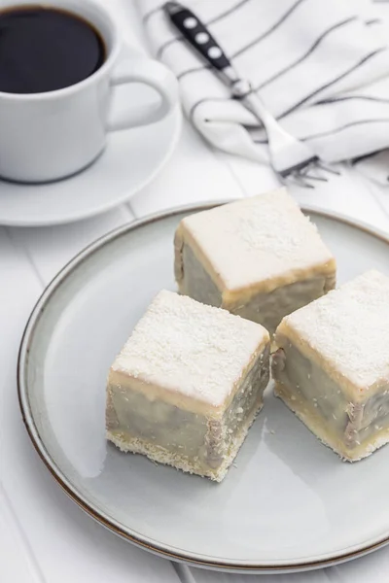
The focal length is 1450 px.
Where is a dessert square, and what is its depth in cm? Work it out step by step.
Position in the image: (188, 386)
Edges: (160, 462), (217, 308)
Apparent size = √((217 - 160)² + (462 - 308)²) = 164 px
Actual size ≈ 7.1 cm
Depth = focal length × actual size / apparent size = 1450 × 7.1 / 164 = 62.8 cm
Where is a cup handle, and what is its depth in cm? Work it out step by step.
Position in the image: (152, 80)
Edges: (126, 128), (158, 62)
Apparent size = √((158 - 126)² + (128 - 62)²) = 73 px
Actual size ≈ 3.7 cm
Depth = focal length × actual size / apparent size = 1450 × 3.7 / 73 = 73.5 cm
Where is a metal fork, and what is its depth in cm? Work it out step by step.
Position in the image: (279, 139)
Edges: (225, 68), (313, 187)
Apparent size = √((313 - 225)² + (187 - 68)²) = 148 px
Actual size ≈ 7.9 cm
Depth = focal length × actual size / apparent size = 1450 × 7.9 / 148 = 77.4 cm
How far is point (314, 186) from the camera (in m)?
0.771
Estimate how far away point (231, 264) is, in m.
0.656
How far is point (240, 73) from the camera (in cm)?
80.7
